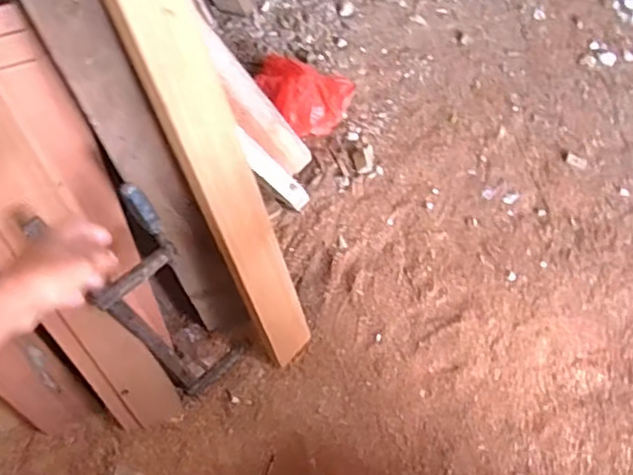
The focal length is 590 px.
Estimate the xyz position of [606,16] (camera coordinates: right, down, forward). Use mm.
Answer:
(947, -720, 1931)

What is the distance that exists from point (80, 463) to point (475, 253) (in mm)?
1062

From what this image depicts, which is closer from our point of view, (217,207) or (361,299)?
(217,207)

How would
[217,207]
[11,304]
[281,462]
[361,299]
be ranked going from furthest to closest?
[361,299], [281,462], [217,207], [11,304]

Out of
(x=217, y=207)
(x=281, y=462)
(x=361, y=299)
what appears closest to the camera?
(x=217, y=207)

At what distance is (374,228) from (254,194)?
1.725 ft

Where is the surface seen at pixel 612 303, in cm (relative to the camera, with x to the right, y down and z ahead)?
(75.2, 16.7, 150.4)

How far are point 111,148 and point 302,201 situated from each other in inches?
24.82

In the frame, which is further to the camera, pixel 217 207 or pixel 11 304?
pixel 217 207

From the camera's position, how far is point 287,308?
1.313 m

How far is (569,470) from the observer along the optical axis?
1.285 meters

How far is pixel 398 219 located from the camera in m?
1.565

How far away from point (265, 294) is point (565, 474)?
0.756 metres

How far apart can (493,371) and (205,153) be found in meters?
0.864

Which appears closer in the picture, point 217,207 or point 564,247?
point 217,207

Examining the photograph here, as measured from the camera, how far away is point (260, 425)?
134.9 centimetres

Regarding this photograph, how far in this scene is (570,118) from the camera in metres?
1.760

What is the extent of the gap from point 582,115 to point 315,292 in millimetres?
984

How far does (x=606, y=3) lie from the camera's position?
1.954m

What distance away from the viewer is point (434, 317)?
1.456m

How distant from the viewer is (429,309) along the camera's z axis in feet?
4.795

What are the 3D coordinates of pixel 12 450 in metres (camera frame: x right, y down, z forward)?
(-0.667, 0.468, 1.298)

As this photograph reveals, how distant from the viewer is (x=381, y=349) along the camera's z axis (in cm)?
141.5
